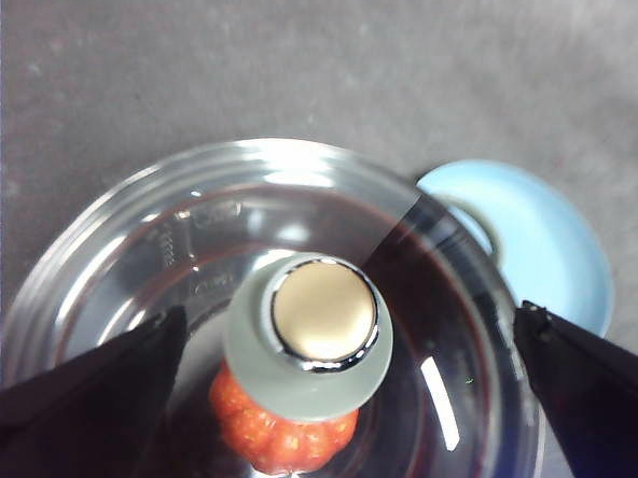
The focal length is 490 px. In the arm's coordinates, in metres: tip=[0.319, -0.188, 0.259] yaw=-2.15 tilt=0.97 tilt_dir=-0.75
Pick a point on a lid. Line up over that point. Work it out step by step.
Lid: pixel (185, 233)
Going straight down, the gripper lands at: (310, 389)
Error right in the picture ≈ -0.064 m
Error up in the picture ≈ 0.093 m
Picture right, in the arm's axes = (cos(yaw), sin(yaw)) = (cos(-2.15), sin(-2.15)) = (-0.547, -0.837)
Picture up, in the arm's axes = (-sin(yaw), cos(yaw)) = (0.837, -0.547)
Move = error right * picture right + error up * picture up = -0.064 * (-0.547, -0.837) + 0.093 * (0.837, -0.547) = (0.113, 0.003) m
Goal = tip + move = (0.319, -0.188) + (0.113, 0.003) = (0.432, -0.185) m
Distance to move = sqrt(0.113^2 + 0.003^2) = 0.113 m
Lined up before moving (within 0.02 m)? 0.113 >= 0.02, so no
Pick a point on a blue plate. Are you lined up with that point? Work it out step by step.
Blue plate: pixel (540, 241)
Going straight down, the gripper lands at: (310, 389)
Error right in the picture ≈ 0.251 m
Error up in the picture ≈ 0.203 m
Picture right, in the arm's axes = (cos(yaw), sin(yaw)) = (cos(-2.15), sin(-2.15)) = (-0.547, -0.837)
Picture up, in the arm's axes = (-sin(yaw), cos(yaw)) = (0.837, -0.547)
Move = error right * picture right + error up * picture up = 0.251 * (-0.547, -0.837) + 0.203 * (0.837, -0.547) = (0.033, -0.321) m
Goal = tip + move = (0.319, -0.188) + (0.033, -0.321) = (0.352, -0.509) m
Distance to move = sqrt(0.033^2 + (-0.321)^2) = 0.323 m
Lined up (within 0.02 m)? 0.323 >= 0.02, so no
